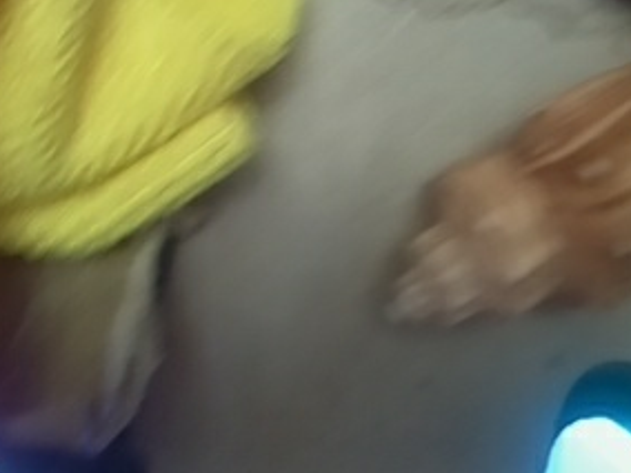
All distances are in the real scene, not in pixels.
distance from the point at <567, 198> to the point at <449, 232> is roughly 16mm
distance from the point at <385, 385> to the point at <45, 358> is roughly 56mm
distance from the point at <274, 354> to the point at <96, 349> is roughly 34mm
Looking through the camera, the point at <274, 354> is about 124mm away.
The estimated depth of the point at <45, 358> from the camera is 98mm.
Given the point at <96, 349> and the point at <385, 385>, the farther one from the lens is the point at <385, 385>.
